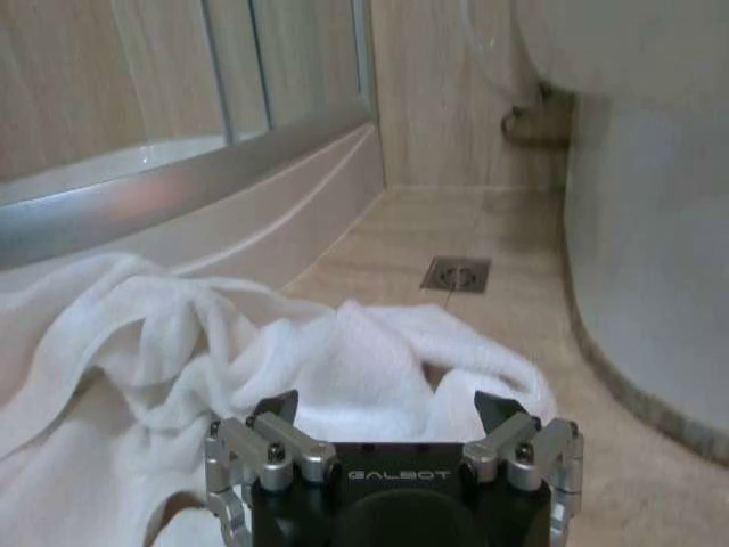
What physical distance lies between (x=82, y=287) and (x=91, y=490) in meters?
0.180

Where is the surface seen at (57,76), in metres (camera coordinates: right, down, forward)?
(-0.899, -0.434, 1.058)

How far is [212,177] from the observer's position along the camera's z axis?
21.95 inches

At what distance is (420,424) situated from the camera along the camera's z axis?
0.905 ft

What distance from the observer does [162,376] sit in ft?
1.271

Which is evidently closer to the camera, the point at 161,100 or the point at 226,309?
the point at 226,309

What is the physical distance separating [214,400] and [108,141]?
1.149 meters

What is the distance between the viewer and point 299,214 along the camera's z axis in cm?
69.4

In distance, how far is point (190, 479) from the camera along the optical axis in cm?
30.6

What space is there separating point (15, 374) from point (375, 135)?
2.612 feet

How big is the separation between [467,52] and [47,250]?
81.5cm

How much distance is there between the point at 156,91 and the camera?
1.192 m

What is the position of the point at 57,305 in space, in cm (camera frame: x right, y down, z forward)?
(-33.3, 2.3, 39.1)

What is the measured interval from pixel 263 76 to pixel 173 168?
7.78 inches

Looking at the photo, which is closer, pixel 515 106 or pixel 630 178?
pixel 630 178

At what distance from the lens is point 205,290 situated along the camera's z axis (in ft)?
1.286

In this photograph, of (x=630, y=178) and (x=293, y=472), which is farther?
(x=630, y=178)

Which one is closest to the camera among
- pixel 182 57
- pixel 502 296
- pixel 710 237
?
pixel 710 237

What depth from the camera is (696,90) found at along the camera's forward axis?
25.1cm

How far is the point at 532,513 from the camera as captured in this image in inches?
4.53

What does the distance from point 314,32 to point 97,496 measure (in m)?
0.862

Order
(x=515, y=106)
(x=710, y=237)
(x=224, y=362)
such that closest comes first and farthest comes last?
1. (x=710, y=237)
2. (x=224, y=362)
3. (x=515, y=106)

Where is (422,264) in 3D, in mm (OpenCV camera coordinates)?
(98, -18, 675)
